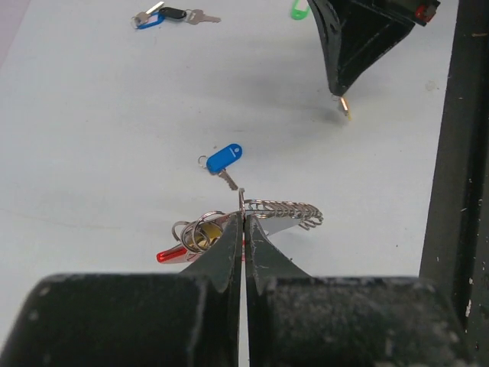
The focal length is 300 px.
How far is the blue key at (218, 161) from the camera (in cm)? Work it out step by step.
Actual size ≈ 4.9 cm
Opposite edges: (207, 169), (240, 147)
Apparent size = sqrt((240 - 207)^2 + (169 - 147)^2) = 40 px
Depth = focal length * actual size / apparent size = 300 * 4.9 / 40 = 36.8 cm
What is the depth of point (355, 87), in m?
0.351
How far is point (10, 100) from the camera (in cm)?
49.7
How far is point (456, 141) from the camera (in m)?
0.313
